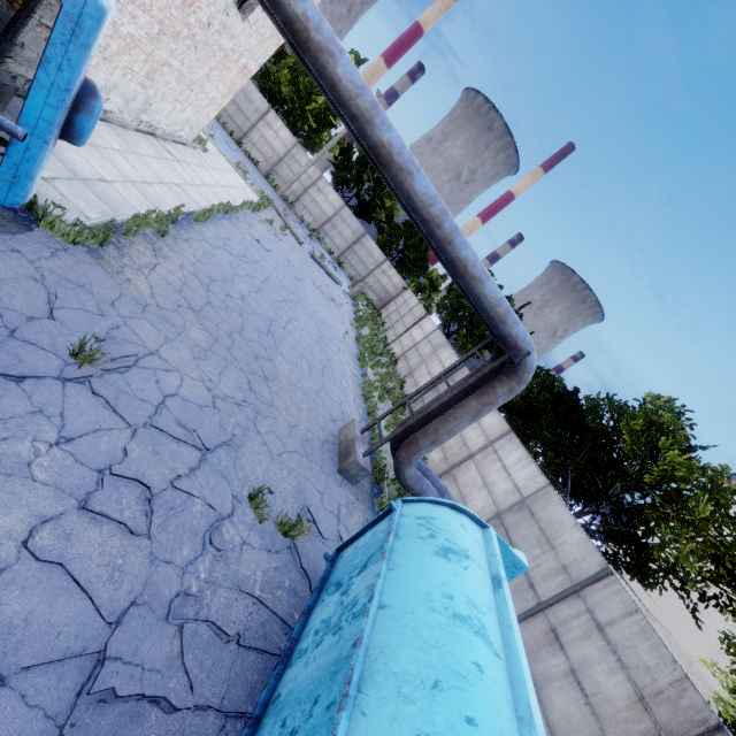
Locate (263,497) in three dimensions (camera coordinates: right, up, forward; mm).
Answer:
(-1731, -2152, 6121)

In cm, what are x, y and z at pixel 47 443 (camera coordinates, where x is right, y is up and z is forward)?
(-342, -81, 393)

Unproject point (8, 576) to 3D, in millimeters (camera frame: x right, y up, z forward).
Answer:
(-2949, -1713, 3020)

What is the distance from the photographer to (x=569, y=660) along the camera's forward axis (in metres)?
8.05

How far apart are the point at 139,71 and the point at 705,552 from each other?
71.3ft

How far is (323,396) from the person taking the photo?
11094 millimetres

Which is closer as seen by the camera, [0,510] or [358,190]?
[0,510]

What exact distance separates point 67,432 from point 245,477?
259 centimetres

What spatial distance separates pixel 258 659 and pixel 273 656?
29 cm

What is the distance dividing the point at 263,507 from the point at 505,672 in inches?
149

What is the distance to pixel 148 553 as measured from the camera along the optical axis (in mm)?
4043

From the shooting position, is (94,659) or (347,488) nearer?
(94,659)

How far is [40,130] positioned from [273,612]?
660 centimetres

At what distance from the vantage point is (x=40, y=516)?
3.48 meters

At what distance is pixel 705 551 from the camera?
36.7 ft

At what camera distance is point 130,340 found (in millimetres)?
5891

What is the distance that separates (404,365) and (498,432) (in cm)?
1022

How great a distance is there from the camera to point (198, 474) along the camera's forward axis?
5.25 m

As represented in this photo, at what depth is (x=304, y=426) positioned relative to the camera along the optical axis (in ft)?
29.2

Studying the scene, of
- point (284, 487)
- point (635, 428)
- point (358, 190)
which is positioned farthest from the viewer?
point (358, 190)

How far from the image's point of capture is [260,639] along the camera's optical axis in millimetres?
4488

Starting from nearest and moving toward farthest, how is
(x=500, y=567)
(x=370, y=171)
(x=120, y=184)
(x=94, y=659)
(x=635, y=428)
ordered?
(x=94, y=659)
(x=500, y=567)
(x=120, y=184)
(x=635, y=428)
(x=370, y=171)

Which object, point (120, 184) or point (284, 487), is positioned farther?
point (120, 184)
